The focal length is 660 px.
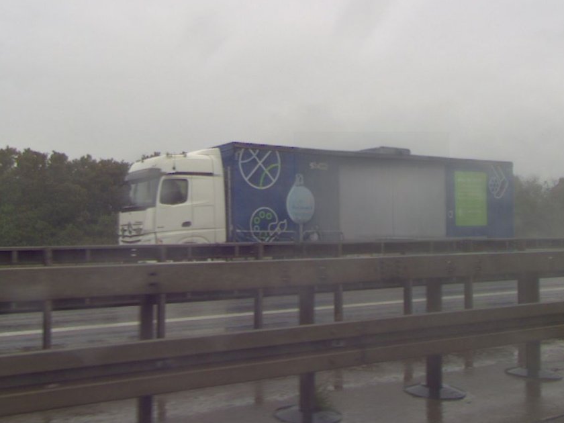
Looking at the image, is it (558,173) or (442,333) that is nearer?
(442,333)

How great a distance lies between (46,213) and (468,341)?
24.7 m

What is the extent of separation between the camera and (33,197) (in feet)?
90.2

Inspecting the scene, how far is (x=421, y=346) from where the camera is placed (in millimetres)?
4996

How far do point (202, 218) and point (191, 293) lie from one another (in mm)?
15624

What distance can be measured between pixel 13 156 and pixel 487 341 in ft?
89.4

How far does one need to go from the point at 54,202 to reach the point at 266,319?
24522 mm

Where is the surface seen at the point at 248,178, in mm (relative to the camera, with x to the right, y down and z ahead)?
(-1097, -993, 20630)

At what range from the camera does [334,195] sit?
2269cm

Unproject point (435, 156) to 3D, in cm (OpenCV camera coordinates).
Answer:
(570, -202, 2553)

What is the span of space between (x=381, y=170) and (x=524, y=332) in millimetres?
18419

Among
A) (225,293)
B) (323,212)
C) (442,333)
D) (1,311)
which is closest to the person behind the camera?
(1,311)

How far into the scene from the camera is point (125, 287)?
12.9 feet

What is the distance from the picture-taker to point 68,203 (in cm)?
2768

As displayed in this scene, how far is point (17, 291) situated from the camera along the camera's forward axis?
11.4 feet

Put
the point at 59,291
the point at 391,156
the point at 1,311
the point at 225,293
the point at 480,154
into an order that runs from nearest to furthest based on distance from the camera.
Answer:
1. the point at 1,311
2. the point at 59,291
3. the point at 225,293
4. the point at 391,156
5. the point at 480,154

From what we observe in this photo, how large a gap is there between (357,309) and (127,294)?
5.84 feet

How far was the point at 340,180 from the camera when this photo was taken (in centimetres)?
2282

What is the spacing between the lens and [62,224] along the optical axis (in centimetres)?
2660

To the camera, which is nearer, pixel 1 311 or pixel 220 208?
pixel 1 311

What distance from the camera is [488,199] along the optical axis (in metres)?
27.5

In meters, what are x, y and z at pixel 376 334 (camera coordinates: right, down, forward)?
(0.66, 0.84, 4.83)

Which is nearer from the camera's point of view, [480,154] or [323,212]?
[323,212]
